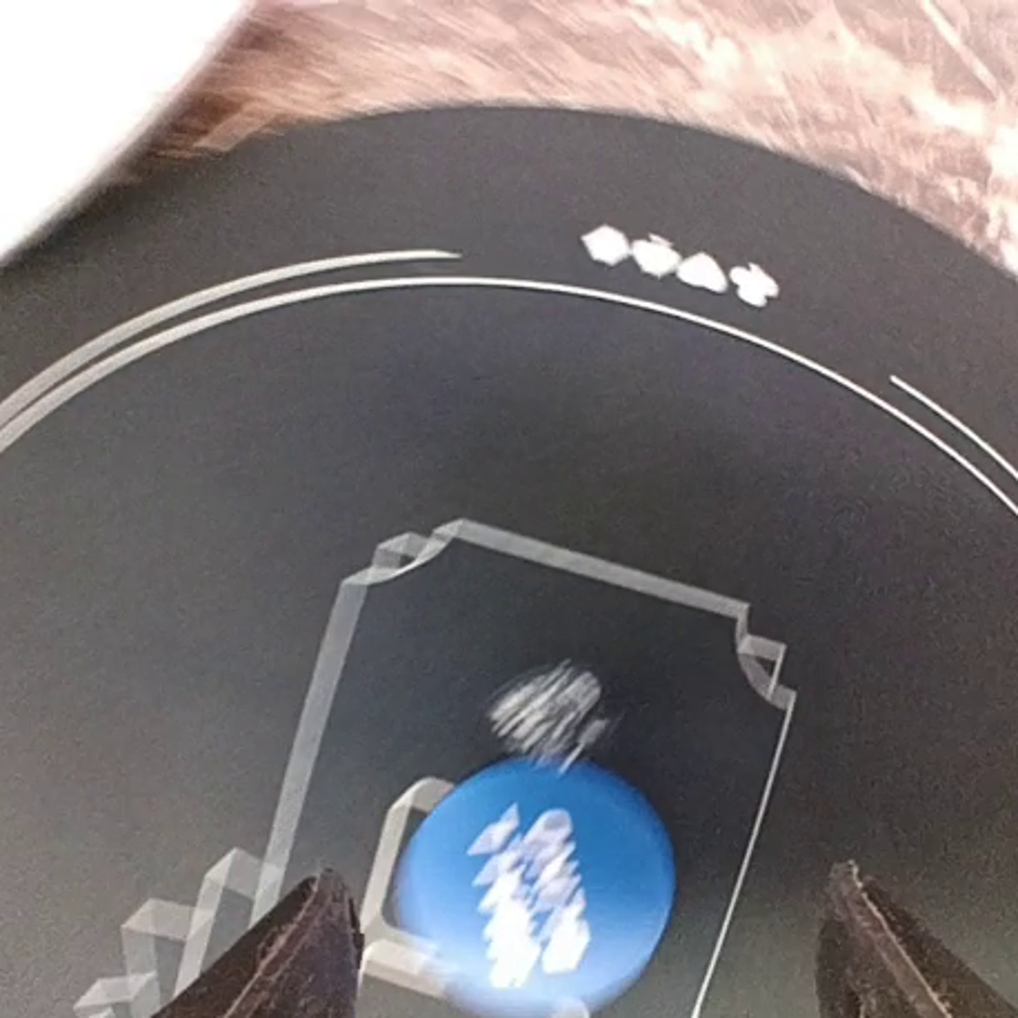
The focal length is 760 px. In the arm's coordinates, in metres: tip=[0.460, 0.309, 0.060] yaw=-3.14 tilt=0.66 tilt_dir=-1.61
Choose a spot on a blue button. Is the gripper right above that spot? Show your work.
Blue button: at (539, 872)
Spot straight below the gripper: (582, 865)
Gap right in the image: about -0.008 m
Gap up in the image: about -0.001 m
Image right, in the arm's axes = (cos(yaw), sin(yaw)) = (cos(-3.14), sin(-3.14)) = (-1.000, -0.002)
Image up, in the arm's axes = (-sin(yaw), cos(yaw)) = (0.002, -1.000)
Move = gap right * image right + gap up * image up = -0.008 * (-1.000, -0.002) + (-0.001) * (0.002, -1.000) = (0.008, 0.001) m
Goal = tip + move = (0.460, 0.309) + (0.008, 0.001) = (0.468, 0.310) m
Distance to move = sqrt(0.008^2 + 0.001^2) = 0.008 m
Lined up (within 0.02 m)? 0.008 < 0.02, so yes
